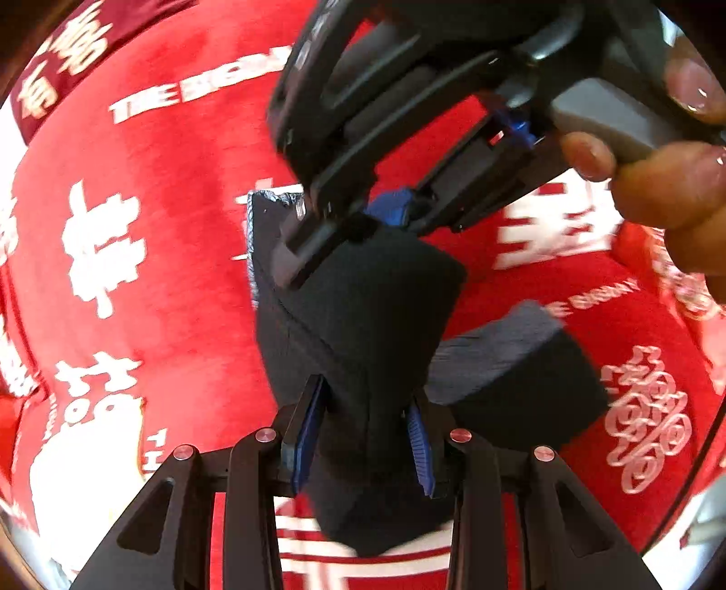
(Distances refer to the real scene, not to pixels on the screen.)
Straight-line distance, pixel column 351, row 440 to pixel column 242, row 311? Approx. 36.1 centimeters
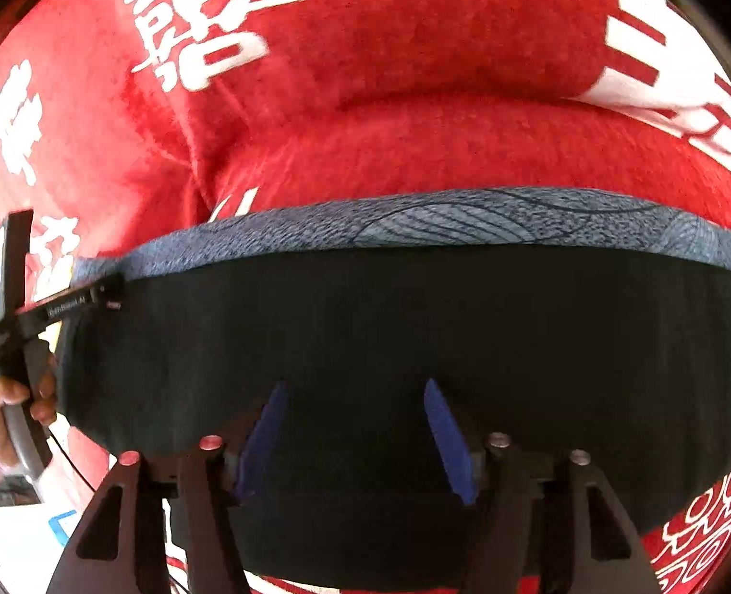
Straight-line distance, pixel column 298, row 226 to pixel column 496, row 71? Approx. 14.8 centimeters
